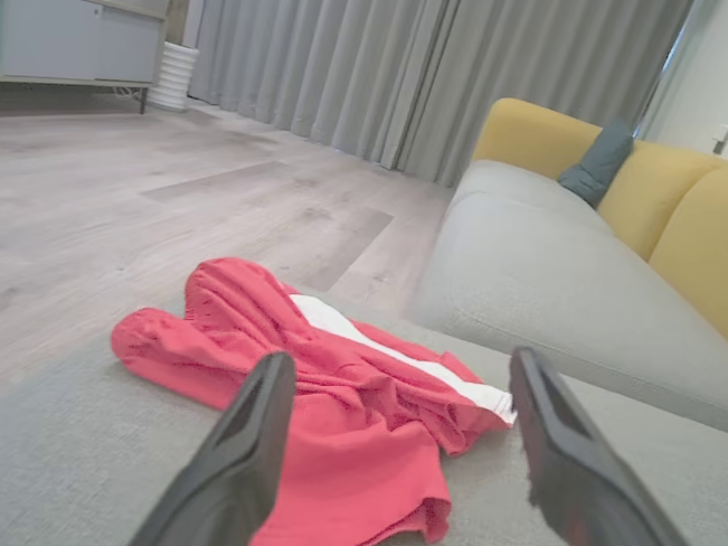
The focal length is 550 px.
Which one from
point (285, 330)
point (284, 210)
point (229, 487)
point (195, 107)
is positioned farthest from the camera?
point (195, 107)

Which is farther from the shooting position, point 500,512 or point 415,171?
point 415,171

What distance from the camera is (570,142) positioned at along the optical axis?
109.03 inches

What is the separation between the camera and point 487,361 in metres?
0.506

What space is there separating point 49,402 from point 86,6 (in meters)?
2.594

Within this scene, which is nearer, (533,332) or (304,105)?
(533,332)

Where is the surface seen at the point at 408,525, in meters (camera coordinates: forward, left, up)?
(0.262, -0.022, -0.126)

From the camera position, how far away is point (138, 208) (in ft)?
5.580

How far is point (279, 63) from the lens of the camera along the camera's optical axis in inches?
156.34

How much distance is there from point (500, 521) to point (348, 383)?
12.3 centimetres

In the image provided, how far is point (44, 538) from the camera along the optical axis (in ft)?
0.777

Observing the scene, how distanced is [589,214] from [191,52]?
2.494m

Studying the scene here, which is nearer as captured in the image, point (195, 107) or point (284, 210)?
point (284, 210)

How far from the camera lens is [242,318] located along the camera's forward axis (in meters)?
0.406

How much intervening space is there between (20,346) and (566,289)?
36.19 inches

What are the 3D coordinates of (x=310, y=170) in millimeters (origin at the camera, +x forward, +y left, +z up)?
(3024, 285, 547)

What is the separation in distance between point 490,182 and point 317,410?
178.9 centimetres

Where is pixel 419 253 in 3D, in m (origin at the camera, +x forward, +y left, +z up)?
(2.165, -0.222, 0.076)

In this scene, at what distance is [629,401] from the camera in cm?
50.7

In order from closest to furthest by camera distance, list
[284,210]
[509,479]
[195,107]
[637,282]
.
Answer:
[509,479], [637,282], [284,210], [195,107]

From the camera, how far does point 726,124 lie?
223.2 centimetres

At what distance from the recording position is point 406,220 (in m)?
2.598

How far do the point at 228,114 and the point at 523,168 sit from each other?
7.026 ft
